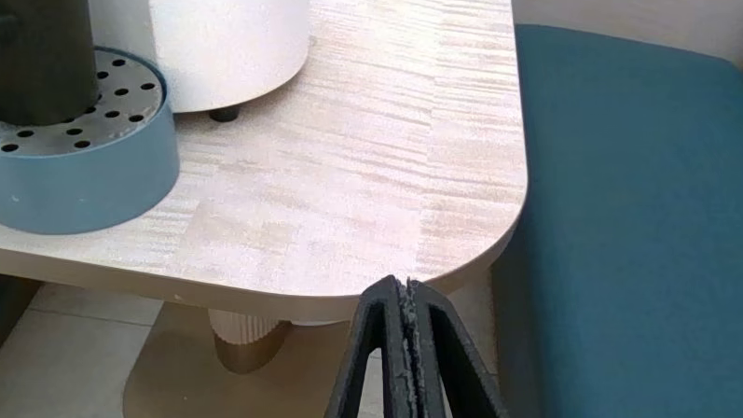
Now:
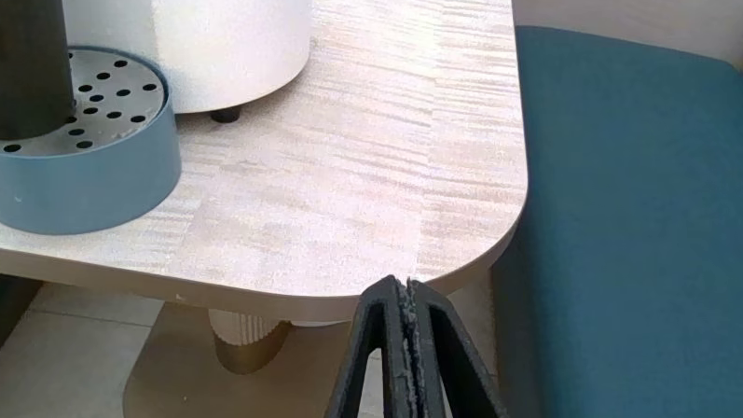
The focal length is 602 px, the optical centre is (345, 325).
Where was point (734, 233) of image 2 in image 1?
[734, 232]
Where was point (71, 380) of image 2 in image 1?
[71, 379]
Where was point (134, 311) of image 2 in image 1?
[134, 310]
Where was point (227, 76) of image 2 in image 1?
[225, 75]
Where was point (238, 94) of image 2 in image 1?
[236, 93]
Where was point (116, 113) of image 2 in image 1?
[115, 112]
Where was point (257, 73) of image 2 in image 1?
[256, 72]
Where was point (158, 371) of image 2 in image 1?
[158, 371]
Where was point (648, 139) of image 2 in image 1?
[648, 138]
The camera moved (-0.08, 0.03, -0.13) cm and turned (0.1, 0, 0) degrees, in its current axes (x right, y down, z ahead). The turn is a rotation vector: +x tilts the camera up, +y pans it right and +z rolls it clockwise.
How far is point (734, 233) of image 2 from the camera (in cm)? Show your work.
Match in image 1: (734, 232)
Lens distortion: small
With the camera's turn undone = (734, 232) rotated by (-0.1, 0, 0) degrees = (734, 233)
Parallax in x = 734 - 734 = 0 px, too small to triangulate
Depth: about 87.4 cm
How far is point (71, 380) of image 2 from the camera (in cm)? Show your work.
Match in image 1: (71, 379)
Lens distortion: small
With the camera's turn undone = (71, 379) rotated by (-0.1, 0, 0) degrees = (71, 380)
Parallax in x = 71 - 71 = 0 px, too small to triangulate
Depth: about 113.2 cm
